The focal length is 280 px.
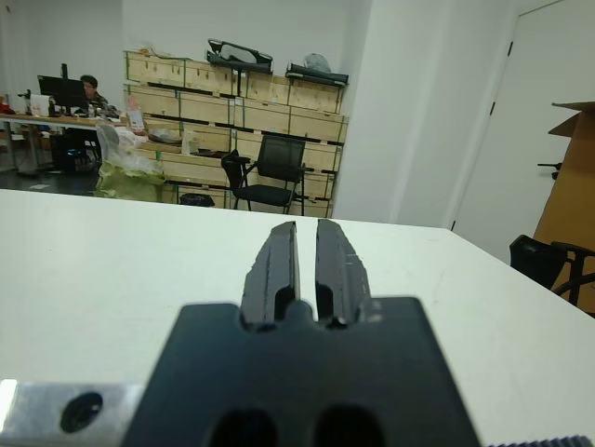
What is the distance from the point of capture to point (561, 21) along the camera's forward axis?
5.878 feet

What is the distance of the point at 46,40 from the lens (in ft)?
9.51

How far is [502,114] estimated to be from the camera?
2.29m

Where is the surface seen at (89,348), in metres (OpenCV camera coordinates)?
(-0.187, 0.094, 0.235)

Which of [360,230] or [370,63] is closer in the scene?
[360,230]

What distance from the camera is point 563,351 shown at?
0.32 m

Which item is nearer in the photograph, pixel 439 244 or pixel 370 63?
pixel 439 244

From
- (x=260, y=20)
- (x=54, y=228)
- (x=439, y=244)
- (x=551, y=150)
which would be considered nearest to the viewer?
(x=54, y=228)

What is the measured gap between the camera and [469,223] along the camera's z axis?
2.57 meters

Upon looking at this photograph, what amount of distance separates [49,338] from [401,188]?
2.72 m

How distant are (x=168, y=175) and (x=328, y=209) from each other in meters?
1.52

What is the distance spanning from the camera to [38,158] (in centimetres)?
303.1

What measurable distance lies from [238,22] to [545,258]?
9.774 feet

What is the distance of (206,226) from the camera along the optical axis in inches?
21.03

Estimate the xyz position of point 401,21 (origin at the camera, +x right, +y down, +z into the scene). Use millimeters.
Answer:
(746, -1724, 2173)

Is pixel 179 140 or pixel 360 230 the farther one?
pixel 179 140

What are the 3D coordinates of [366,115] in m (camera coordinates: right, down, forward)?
(0.518, -1.072, 2.407)

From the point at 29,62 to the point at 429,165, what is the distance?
4.49m

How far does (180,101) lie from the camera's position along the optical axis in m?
2.54

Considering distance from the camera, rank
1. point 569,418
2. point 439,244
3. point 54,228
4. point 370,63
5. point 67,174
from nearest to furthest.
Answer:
1. point 569,418
2. point 54,228
3. point 439,244
4. point 370,63
5. point 67,174

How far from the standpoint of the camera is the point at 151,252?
407 millimetres

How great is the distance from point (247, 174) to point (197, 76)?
1002 millimetres

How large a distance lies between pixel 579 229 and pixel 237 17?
10.066 feet
